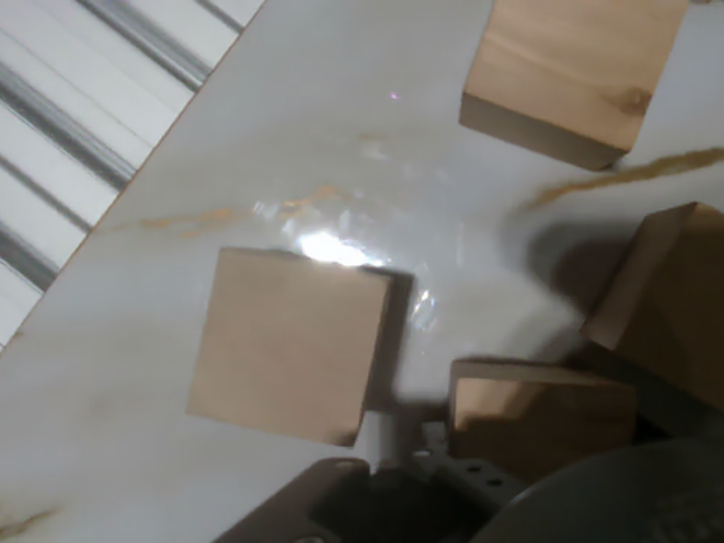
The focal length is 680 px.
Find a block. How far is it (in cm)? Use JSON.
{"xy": [573, 53], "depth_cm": 19.0}
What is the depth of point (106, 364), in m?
0.243
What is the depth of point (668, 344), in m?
0.189
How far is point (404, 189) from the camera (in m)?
0.239
